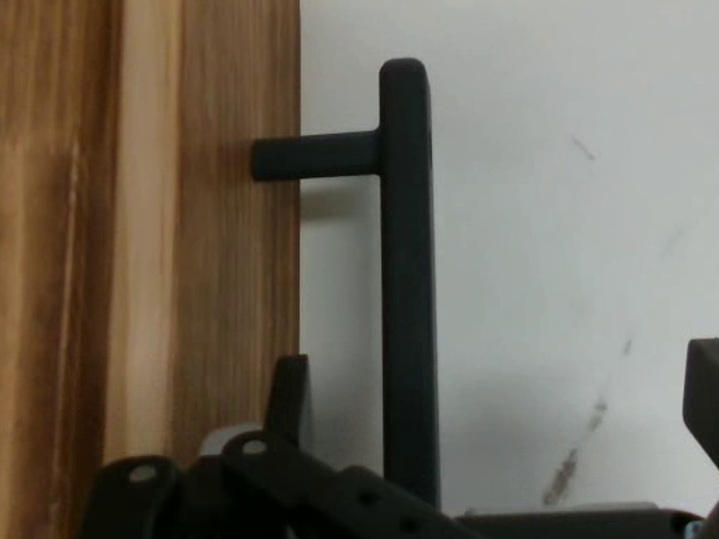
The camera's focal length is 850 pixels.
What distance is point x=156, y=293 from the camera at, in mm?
205 millimetres, roughly.
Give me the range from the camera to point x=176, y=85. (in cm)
Point x=176, y=85 sits about 21.5 centimetres away.
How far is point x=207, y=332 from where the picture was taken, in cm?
22.3 centimetres, roughly.
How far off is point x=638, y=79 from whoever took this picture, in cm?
Depth: 30.4 centimetres.
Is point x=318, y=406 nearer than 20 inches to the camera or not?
Yep
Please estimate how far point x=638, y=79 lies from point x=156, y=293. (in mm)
Estimated: 192 millimetres.
